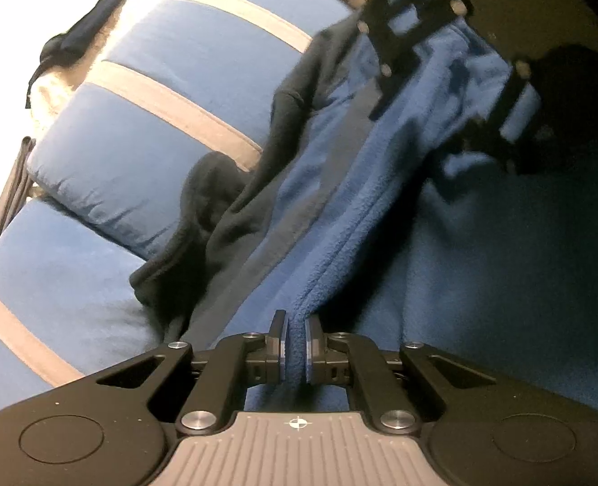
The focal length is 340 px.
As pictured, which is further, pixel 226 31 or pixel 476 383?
pixel 226 31

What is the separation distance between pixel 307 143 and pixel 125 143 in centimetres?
23.6

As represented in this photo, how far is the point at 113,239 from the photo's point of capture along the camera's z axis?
0.392 m

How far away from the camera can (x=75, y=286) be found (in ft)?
1.124

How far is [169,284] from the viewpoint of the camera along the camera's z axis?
1.052 ft

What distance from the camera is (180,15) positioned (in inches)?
16.18

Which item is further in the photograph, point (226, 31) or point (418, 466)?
point (226, 31)

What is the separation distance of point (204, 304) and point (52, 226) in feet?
0.806

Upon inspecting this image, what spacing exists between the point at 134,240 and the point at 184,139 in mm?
144

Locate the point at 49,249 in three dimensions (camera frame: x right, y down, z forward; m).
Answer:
(-0.323, 0.008, 0.346)

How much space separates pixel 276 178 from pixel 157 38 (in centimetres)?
30.4

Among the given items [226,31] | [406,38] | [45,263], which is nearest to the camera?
[406,38]

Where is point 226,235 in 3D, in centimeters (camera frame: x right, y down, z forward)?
(-7.8, -0.8, 35.6)

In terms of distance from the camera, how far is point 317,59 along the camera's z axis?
377 mm

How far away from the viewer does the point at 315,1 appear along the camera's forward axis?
473mm

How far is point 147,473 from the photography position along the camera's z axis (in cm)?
4.3

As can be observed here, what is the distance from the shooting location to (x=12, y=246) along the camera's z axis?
33.5 centimetres
